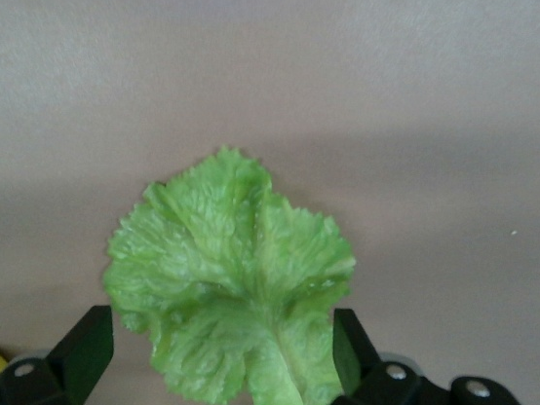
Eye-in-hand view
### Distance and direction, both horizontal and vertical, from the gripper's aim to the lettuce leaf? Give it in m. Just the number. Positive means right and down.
[0.002, -0.008]

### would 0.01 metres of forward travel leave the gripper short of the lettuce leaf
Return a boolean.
true

